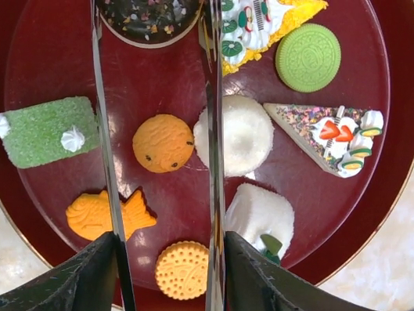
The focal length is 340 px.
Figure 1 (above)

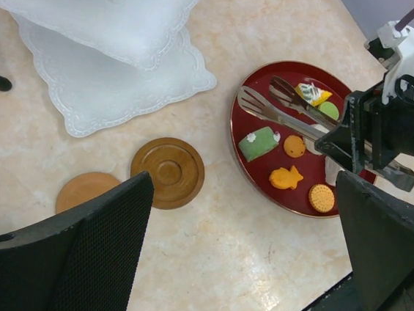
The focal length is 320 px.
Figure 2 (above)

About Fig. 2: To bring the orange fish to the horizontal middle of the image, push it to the left.
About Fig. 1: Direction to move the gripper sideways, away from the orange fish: right.
